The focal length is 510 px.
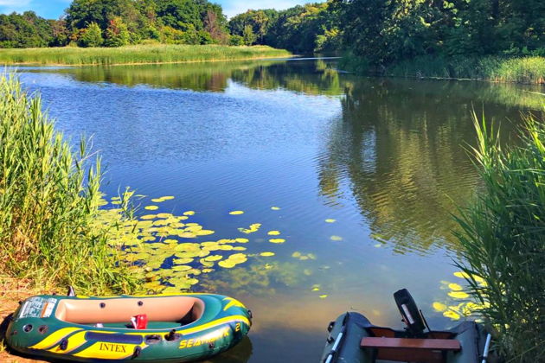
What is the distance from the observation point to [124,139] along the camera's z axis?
1320 cm

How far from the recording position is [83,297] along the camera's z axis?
14.4 ft

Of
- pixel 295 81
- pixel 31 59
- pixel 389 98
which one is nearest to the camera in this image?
pixel 389 98

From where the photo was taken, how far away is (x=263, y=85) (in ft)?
90.5

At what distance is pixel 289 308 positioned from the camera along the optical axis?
5156mm

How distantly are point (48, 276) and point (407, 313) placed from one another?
10.7 feet

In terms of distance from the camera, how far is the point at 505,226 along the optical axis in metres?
3.37

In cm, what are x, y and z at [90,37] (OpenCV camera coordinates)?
(-2138, -1691, 6003)

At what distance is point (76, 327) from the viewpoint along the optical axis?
13.1 feet

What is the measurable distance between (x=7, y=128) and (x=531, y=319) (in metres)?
4.70

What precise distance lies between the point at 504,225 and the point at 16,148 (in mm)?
4253

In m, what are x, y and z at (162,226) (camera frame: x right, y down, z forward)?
(-1.53, 0.63, 7.07)

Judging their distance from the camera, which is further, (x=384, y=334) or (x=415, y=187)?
(x=415, y=187)

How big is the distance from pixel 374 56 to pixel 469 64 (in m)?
6.83

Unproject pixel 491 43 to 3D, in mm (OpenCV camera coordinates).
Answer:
(11915, -7497, 27781)

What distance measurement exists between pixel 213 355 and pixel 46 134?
270cm

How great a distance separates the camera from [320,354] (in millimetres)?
4402

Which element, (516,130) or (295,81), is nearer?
(516,130)

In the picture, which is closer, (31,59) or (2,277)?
(2,277)

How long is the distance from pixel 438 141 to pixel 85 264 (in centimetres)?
1019

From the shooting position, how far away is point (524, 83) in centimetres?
2464

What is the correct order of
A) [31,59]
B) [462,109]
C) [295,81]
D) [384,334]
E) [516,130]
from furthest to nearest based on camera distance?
[31,59] → [295,81] → [462,109] → [516,130] → [384,334]

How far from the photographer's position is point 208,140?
523 inches
